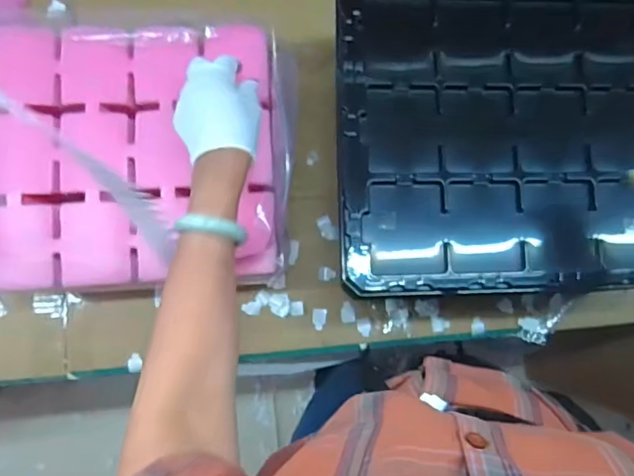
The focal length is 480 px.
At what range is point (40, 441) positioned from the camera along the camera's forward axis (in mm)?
1477

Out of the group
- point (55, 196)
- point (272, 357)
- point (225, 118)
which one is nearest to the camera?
point (225, 118)

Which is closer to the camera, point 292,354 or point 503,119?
point 503,119

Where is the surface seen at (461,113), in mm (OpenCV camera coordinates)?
(156, -132, 493)

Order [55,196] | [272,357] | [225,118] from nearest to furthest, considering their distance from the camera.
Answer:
[225,118] → [55,196] → [272,357]

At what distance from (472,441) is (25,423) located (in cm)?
158.0

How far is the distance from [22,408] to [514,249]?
1.533 metres

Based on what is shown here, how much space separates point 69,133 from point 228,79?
21.5cm

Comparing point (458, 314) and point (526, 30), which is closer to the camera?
point (526, 30)

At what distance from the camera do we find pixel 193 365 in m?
0.400

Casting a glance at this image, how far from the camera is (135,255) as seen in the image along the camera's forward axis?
0.572m

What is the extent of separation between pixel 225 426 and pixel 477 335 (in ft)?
1.242

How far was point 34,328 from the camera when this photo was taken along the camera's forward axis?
0.670 metres

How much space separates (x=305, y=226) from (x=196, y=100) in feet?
0.806

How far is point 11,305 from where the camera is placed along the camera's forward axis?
679mm

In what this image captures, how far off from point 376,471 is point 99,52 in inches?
22.04

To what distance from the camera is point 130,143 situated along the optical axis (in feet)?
1.927

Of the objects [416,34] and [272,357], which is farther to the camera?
[272,357]

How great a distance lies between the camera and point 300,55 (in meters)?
0.715

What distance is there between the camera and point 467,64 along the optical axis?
0.502m

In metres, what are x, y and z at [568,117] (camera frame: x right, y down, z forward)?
(0.274, -0.131, 0.487)

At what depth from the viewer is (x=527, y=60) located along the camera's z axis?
0.505 metres

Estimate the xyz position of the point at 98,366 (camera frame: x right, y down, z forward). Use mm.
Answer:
(-281, 170, 669)
